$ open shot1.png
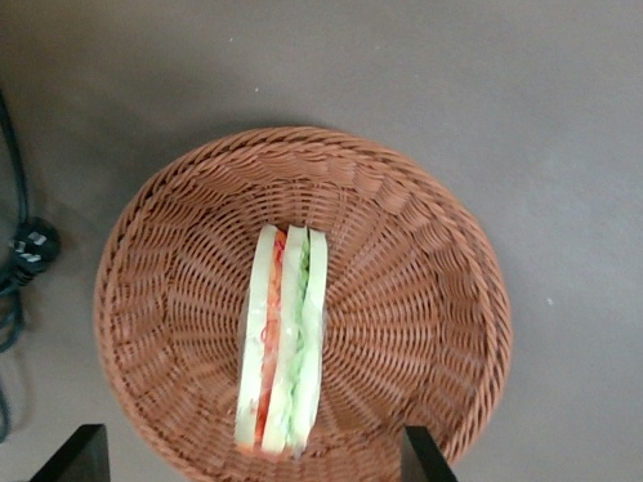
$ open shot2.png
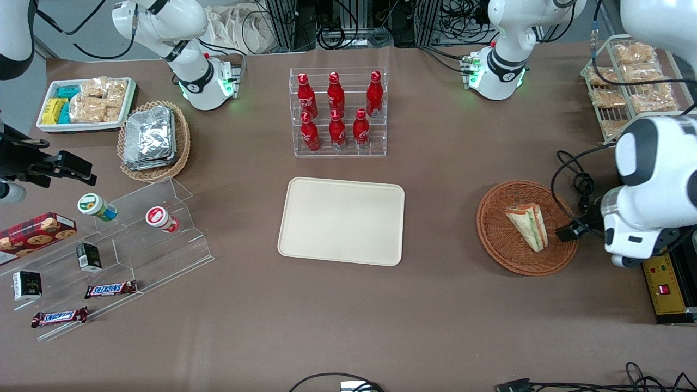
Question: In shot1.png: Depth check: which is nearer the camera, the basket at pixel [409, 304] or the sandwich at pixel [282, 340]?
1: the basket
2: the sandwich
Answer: 2: the sandwich

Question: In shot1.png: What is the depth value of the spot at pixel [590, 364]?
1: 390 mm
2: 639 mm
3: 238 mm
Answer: 1: 390 mm

